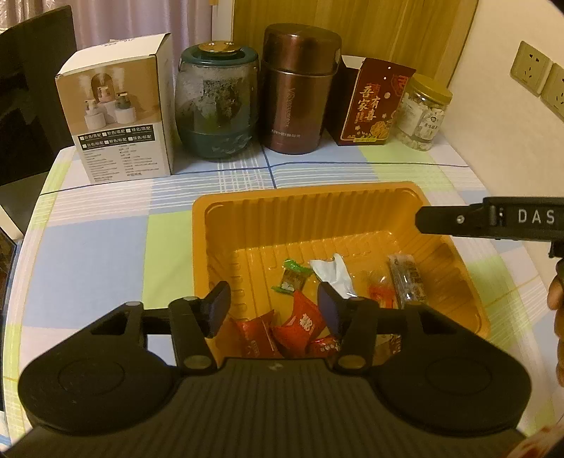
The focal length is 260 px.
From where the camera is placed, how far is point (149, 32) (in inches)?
32.99

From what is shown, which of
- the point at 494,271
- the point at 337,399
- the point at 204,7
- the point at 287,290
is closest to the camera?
the point at 337,399

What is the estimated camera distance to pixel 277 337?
0.692 ft

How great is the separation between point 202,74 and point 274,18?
0.540 ft

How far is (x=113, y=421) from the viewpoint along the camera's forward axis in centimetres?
3.4

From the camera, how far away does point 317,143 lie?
42.0 cm

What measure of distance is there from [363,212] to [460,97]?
18.04 inches

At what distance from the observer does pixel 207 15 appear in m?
0.831

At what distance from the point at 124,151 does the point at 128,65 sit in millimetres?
122

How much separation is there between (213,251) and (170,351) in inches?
4.23

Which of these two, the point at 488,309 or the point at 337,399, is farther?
the point at 488,309

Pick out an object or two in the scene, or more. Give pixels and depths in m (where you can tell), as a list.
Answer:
- glossy brown metal canister (298, 92): 0.334 m
- pastel checked tablecloth (105, 246): 0.271 m
- wood-panelled wall (352, 21): 0.335 m
- humidifier box (119, 116): 0.258 m
- dark chair (31, 88)
- teal-lidded glass jar (216, 105)

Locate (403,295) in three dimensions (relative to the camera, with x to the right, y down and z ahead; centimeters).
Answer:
(13.8, 7.8, 25.2)

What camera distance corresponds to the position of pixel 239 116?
0.331 m

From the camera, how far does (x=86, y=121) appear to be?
0.246 metres

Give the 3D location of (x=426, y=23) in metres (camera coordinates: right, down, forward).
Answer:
(0.297, -0.393, 0.338)

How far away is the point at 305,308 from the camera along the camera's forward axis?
9.26 inches

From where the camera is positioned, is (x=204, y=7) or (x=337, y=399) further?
(x=204, y=7)
